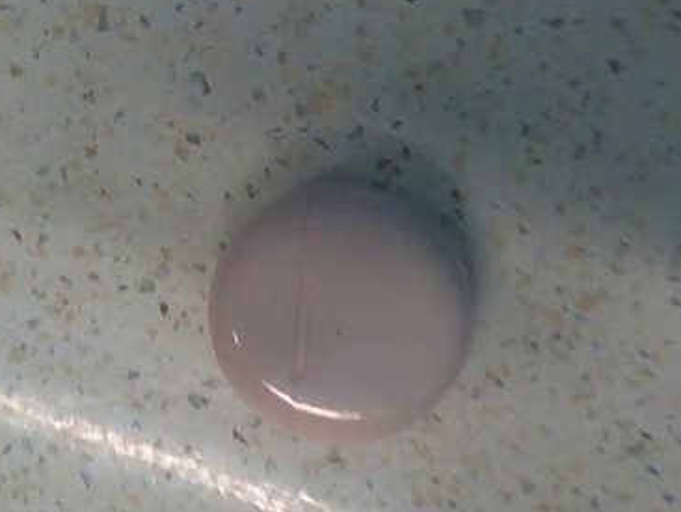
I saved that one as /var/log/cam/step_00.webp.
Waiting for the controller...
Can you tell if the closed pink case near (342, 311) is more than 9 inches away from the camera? No
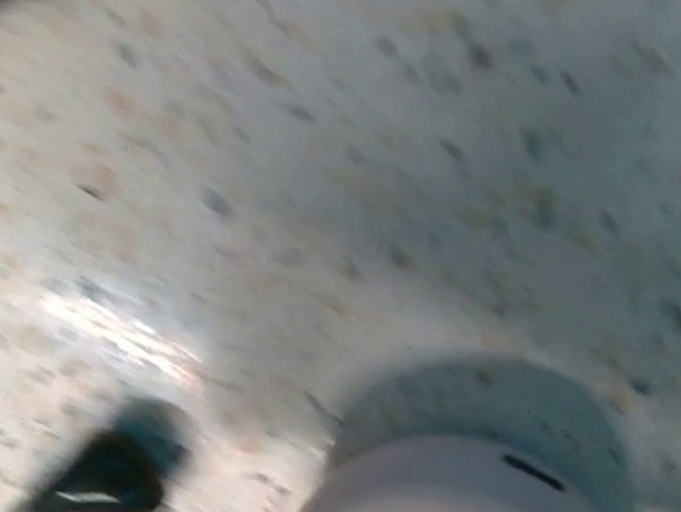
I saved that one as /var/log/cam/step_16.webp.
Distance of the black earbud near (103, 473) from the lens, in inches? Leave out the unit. 4.3
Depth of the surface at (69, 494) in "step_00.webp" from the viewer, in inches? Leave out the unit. 6.3
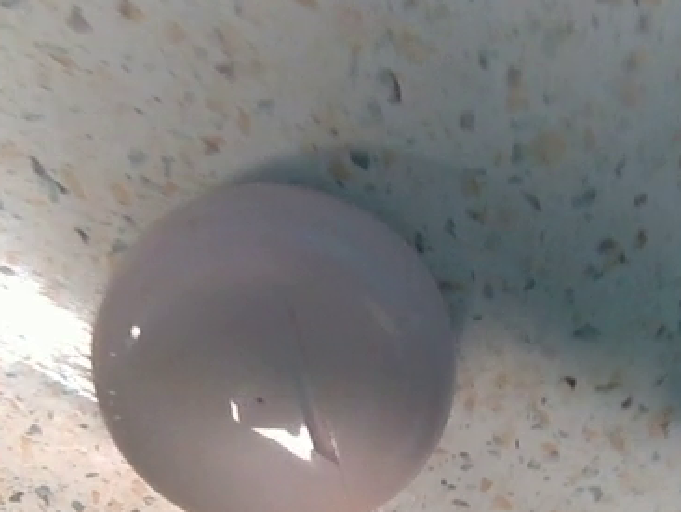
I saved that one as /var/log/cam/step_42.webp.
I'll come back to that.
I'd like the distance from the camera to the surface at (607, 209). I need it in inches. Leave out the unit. 4.1
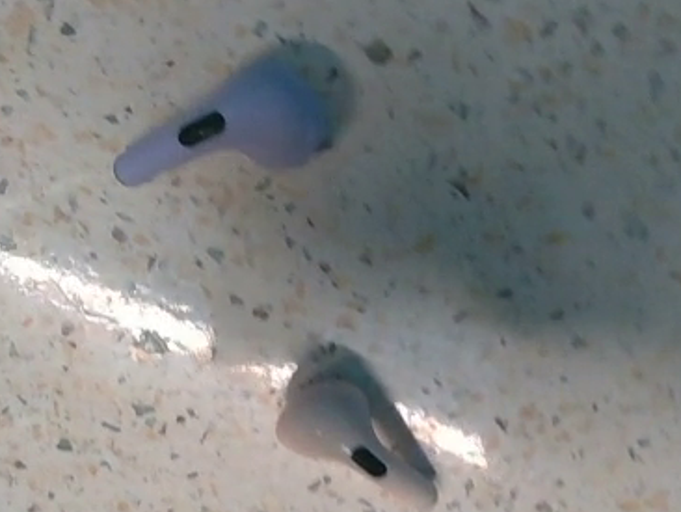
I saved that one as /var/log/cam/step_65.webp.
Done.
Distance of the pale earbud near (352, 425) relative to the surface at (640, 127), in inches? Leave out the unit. 2.6
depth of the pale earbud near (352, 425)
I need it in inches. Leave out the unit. 4.8
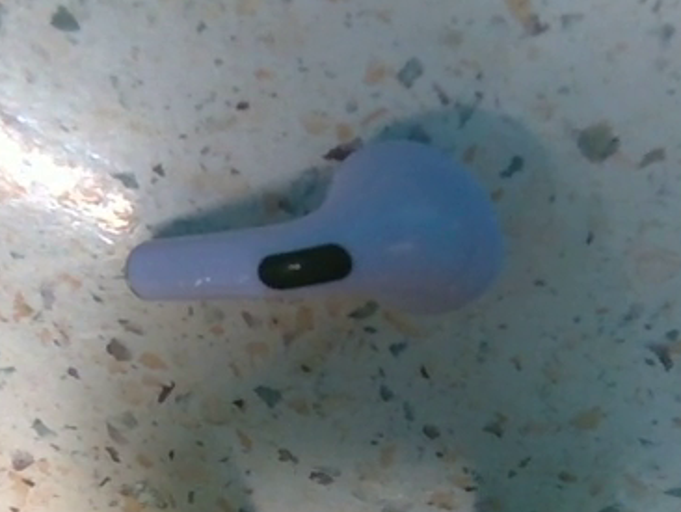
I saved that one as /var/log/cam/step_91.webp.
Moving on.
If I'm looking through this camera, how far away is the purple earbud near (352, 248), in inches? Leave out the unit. 2.2
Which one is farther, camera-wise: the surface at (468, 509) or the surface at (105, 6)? surface at (468, 509)
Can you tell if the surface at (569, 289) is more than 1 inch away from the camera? Yes
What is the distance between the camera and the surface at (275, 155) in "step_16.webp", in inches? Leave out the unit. 4.0
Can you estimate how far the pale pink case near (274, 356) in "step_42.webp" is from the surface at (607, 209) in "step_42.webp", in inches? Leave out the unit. 2.0
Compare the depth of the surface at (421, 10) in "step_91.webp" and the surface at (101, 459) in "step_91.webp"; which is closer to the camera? surface at (421, 10) in "step_91.webp"
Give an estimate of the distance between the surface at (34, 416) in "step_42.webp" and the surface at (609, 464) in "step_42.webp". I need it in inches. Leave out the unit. 3.7
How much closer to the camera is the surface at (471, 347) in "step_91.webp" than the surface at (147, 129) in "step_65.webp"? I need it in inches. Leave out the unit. 1.7
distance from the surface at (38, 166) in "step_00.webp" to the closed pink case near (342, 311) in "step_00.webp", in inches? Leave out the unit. 2.7
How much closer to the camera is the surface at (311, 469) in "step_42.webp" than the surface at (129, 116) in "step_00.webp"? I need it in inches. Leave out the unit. 1.8
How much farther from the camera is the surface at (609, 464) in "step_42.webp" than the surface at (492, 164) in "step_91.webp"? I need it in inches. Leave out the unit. 1.8
